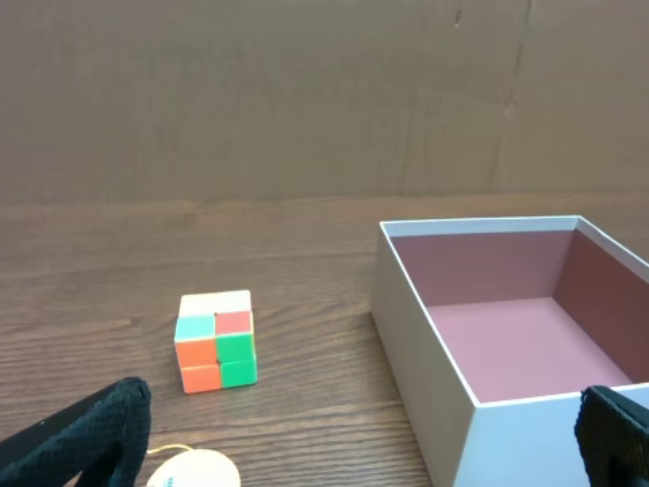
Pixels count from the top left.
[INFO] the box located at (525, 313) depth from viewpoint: 41.5 cm
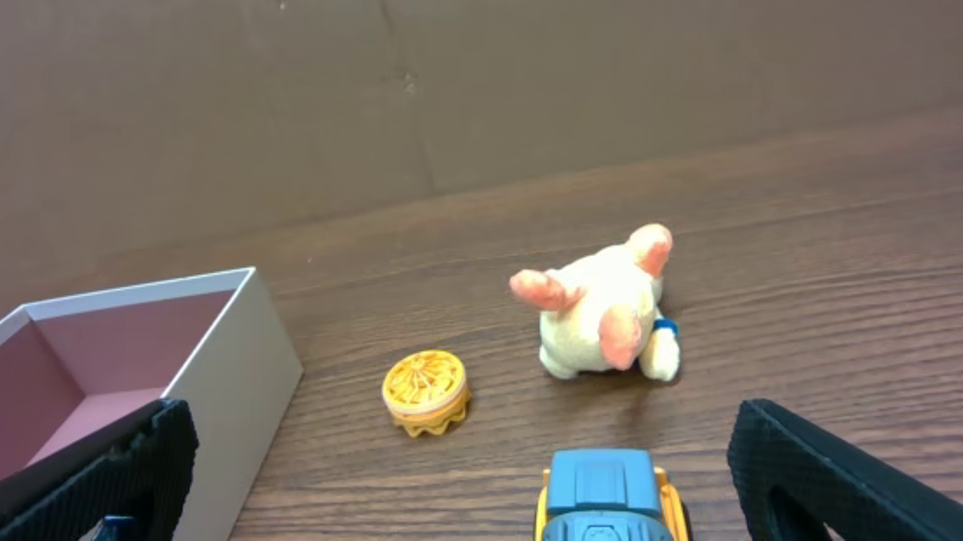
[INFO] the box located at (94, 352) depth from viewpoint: 42.6 cm
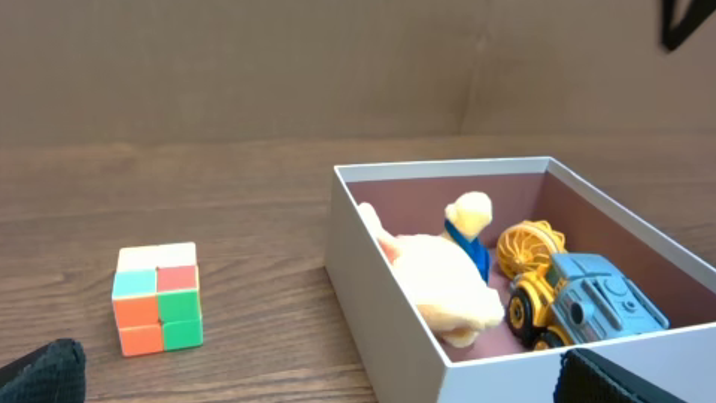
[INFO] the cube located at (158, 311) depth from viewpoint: 29.1 cm
